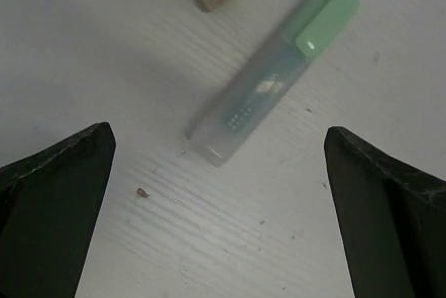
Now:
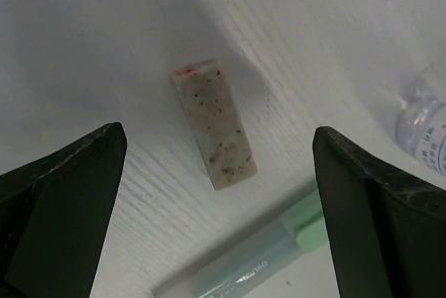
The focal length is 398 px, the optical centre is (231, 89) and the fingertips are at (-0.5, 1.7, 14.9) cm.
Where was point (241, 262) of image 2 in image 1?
[255, 81]
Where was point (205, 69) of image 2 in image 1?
out of view
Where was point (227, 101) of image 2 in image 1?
out of view
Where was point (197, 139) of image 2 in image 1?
out of view
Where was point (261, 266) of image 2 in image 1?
[274, 78]
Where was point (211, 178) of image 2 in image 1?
out of view
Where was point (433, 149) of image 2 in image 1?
out of view
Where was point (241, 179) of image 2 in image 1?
out of view
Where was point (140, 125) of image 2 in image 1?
out of view
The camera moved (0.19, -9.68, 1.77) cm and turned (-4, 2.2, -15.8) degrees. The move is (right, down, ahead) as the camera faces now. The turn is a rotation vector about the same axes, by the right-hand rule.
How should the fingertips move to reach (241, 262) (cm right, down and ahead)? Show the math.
Same point in image 1: (255, 81)
Lens distortion: small
Without the rotation = (255, 81) rotated by (4, -2.2, 15.8) degrees = (245, 58)
Parallax in y = 58 - 262 = -204 px
Pixels from centre = 58 - 89 = -31 px
Depth = (focal length * move down - pixels from centre * move ahead) / parallax = (398 * (-9.68) - (-31) * 1.77) / (-204) = (-3852.64 - (-54.87)) / (-204) = -3797.77 / (-204) = 18.6 cm
Right of the camera = (x - centre x) * depth / focal length = (241 - 231) * 18.6 / 398 = 0.5 cm
Down from the camera = (y - centre y) * depth / focal length = (262 - 89) * 18.6 / 398 = 8.1 cm
From the fingertips = (right, down, depth) - fingertips = (0.5, 8.1, 18.6) - (-0.5, 1.7, 14.9) = (1.0, 6.4, 3.7) cm
Between the fingers? no
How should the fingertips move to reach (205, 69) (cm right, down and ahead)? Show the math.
Same point in image 1: out of view, so can't triangulate
Estimated depth: about 15.5 cm
Right of the camera = (x - centre x) * depth / focal length = (205 - 231) * 15.5 / 398 = -1.0 cm
Down from the camera = (y - centre y) * depth / focal length = (69 - 89) * 15.5 / 398 = -0.8 cm
From the fingertips = (right, down, depth) - fingertips = (-1.0, -0.8, 15.5) - (-0.5, 1.7, 14.9) = (-0.5, -2.5, 0.6) cm
Between the fingers? no
